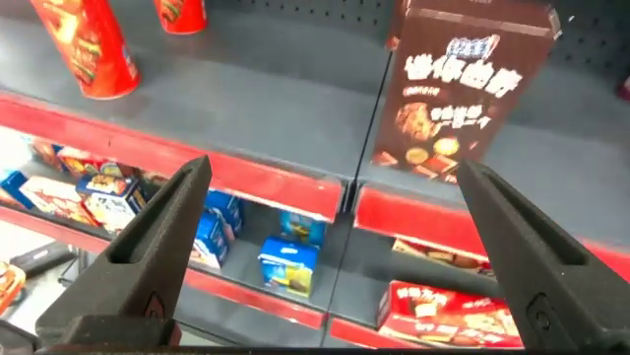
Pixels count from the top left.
From the lens, the brown cookie box near (458, 94) is about 231 millimetres away.
Relative to the camera, the surface at (229, 323) is deeper than the surface at (111, 114) by 542 millimetres.
Relative to the camera, the surface at (81, 86) sits at a depth of 364 millimetres.
